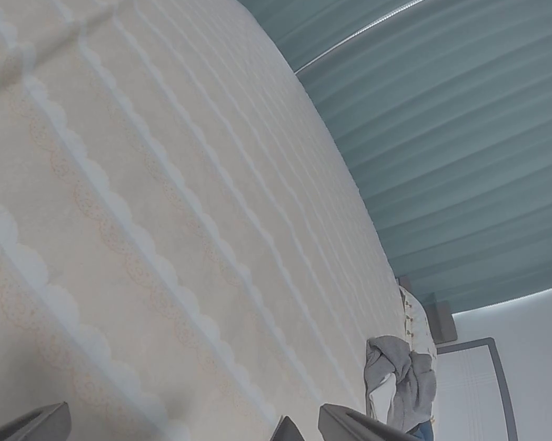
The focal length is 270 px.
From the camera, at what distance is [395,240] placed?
1.666 m

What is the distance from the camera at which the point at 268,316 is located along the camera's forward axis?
0.276 meters

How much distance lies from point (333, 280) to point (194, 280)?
13.63 inches

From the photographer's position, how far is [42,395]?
0.080 meters

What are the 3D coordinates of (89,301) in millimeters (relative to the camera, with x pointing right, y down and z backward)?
(-104, 44, -125)

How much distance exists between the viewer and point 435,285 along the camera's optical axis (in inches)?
66.21

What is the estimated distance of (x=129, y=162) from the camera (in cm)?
19.6

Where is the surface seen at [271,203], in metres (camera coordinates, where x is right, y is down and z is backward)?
(-0.006, -0.024, -0.382)

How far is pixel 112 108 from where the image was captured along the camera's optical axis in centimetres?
20.3

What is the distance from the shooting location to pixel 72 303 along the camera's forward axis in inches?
4.56

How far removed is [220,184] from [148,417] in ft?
0.757

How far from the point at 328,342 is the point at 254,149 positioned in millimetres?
302

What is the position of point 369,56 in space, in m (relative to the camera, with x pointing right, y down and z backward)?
(0.505, -0.829, -1.347)

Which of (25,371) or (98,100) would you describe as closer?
(25,371)

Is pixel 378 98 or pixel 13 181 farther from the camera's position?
pixel 378 98

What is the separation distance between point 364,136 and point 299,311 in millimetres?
1371

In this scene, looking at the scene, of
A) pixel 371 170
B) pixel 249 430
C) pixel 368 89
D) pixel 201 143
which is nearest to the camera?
pixel 249 430

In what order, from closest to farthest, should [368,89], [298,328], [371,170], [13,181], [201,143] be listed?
[13,181], [201,143], [298,328], [368,89], [371,170]

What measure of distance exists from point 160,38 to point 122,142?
0.229 m

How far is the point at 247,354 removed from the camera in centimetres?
22.6

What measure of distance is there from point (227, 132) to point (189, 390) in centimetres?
30.8

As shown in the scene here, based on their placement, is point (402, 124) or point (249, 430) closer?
point (249, 430)

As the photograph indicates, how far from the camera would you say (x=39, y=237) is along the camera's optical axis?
11.4 centimetres
